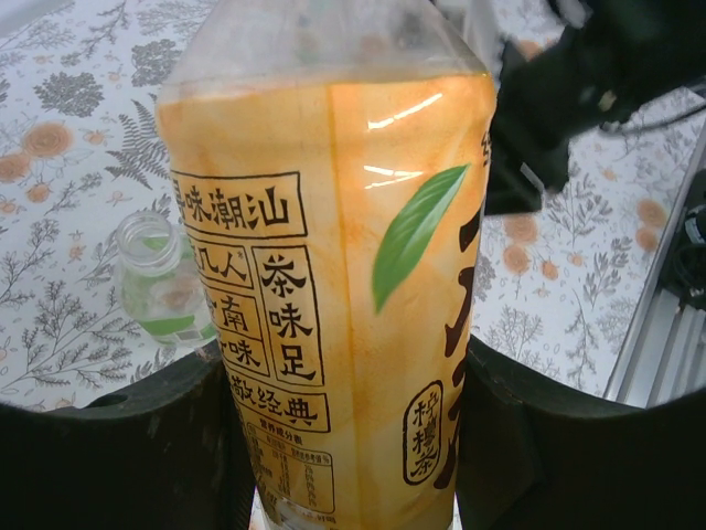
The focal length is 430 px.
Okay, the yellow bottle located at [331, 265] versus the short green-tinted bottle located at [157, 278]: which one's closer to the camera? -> the yellow bottle
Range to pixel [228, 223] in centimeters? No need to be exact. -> about 6 cm
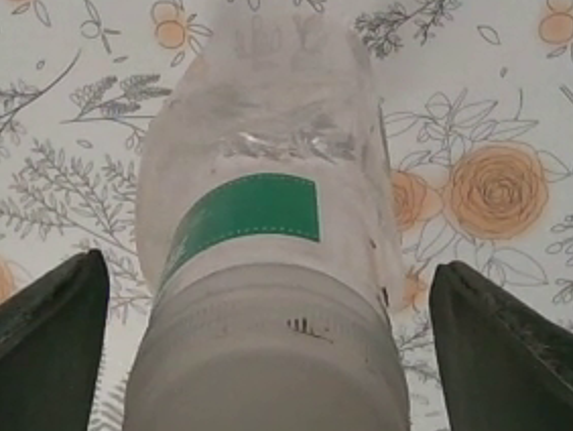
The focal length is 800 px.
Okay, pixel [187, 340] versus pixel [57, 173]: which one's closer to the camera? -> pixel [187, 340]
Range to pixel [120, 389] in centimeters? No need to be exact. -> about 35 cm
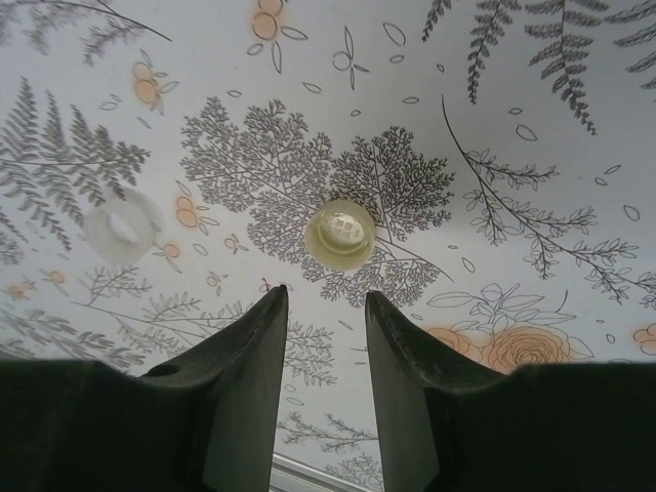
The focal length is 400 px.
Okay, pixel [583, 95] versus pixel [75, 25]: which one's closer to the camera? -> pixel [583, 95]
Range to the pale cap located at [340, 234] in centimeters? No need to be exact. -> about 18 cm
